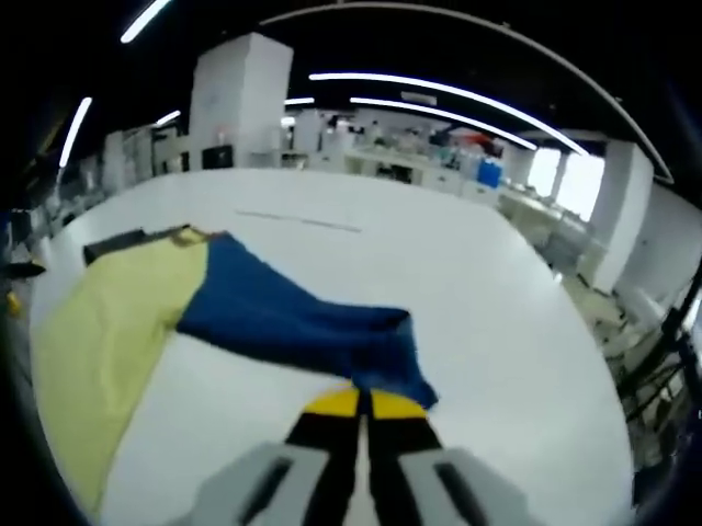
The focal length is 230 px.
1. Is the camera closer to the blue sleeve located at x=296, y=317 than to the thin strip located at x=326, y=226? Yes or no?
Yes
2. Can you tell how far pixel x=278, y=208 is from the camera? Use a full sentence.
In camera coordinates, pixel x=278, y=208 has a depth of 19 inches.
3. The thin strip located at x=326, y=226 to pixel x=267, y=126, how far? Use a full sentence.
The segment joining the thin strip located at x=326, y=226 and pixel x=267, y=126 has a length of 120 inches.
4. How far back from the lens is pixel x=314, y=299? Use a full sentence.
The distance from the camera to pixel x=314, y=299 is 9 inches.
